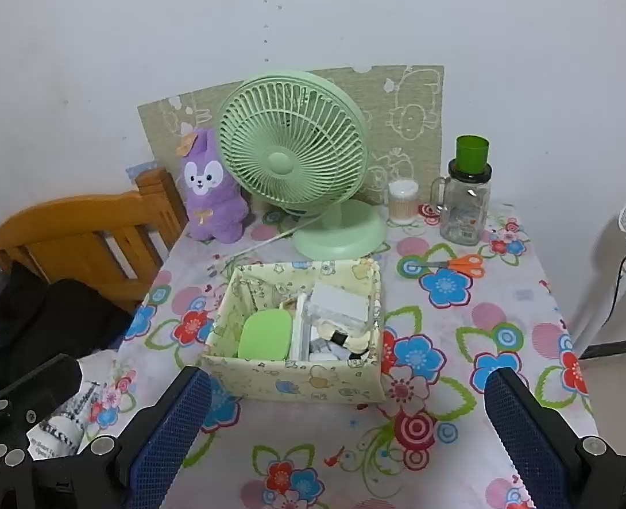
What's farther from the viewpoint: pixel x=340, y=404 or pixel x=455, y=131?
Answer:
Pixel x=455, y=131, by depth.
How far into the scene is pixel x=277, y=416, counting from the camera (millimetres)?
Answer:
Depth: 404 mm.
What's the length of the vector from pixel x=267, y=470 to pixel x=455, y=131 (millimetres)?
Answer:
Around 621 mm, point to point.
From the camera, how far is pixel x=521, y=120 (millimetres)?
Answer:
546 mm or so.
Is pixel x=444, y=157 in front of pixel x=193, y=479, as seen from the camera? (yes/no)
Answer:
no
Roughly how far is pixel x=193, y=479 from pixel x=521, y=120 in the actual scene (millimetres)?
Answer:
Roughly 777 mm in a straight line.
